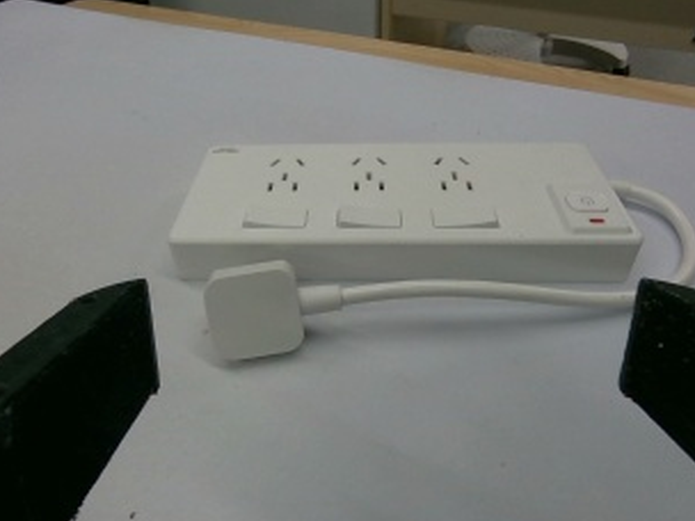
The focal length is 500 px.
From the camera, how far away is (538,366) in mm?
197

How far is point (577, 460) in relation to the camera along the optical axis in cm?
16.9

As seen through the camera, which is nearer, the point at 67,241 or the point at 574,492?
the point at 574,492

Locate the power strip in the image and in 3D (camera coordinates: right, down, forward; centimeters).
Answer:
[396, 213], at (2.3, -2.2, 23.1)

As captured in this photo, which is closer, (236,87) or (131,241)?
(131,241)

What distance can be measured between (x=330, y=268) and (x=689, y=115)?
0.290 meters

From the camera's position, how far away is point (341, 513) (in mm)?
158

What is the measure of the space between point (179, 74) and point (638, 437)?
418 mm

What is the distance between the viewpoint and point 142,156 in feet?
1.071

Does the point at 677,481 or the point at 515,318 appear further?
the point at 515,318

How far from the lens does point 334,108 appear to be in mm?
368

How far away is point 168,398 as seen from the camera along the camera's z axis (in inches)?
7.49

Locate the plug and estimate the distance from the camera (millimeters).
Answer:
[252, 307], 191 millimeters

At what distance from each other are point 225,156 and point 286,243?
84mm

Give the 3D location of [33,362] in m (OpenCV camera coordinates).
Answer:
(-0.042, 0.014, 0.065)

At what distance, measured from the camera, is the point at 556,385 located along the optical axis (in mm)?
191

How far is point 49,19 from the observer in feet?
1.824

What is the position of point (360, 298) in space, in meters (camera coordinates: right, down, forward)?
(0.005, 0.015, 0.199)

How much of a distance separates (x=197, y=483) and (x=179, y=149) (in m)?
0.230
